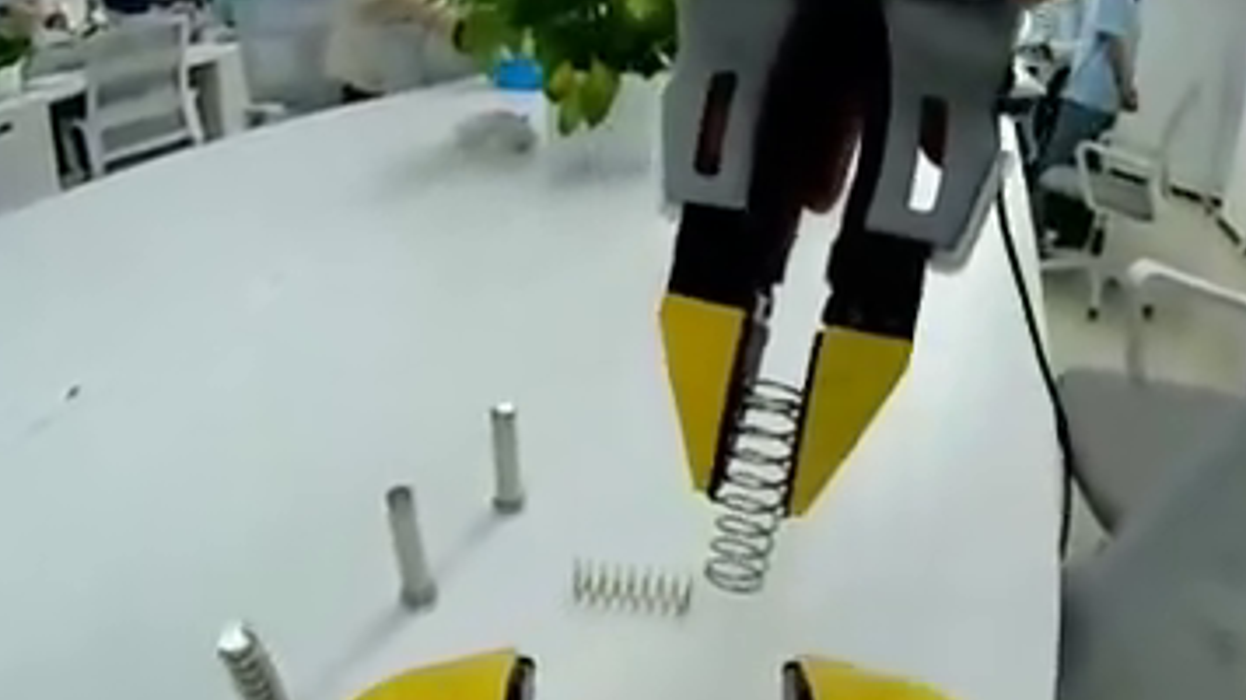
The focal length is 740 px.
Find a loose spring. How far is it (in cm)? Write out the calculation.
Pixel: (631, 586)
Opposite edges: (573, 581), (691, 598)
Apparent span = √((691 − 573)² + (598 − 581)²) = 119 px
Real span ≈ 5.2 cm
Depth = focal length × real span ÷ apparent span = 740 × 5.2 ÷ 119 = 32.3 cm
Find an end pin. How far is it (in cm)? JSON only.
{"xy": [257, 687], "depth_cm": 19.5}
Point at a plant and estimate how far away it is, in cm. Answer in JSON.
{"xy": [568, 8], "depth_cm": 76.7}
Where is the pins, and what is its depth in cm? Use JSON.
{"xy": [407, 544], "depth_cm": 27.1}
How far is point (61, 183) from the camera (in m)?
2.21
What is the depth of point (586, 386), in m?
0.46
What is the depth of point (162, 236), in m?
0.65
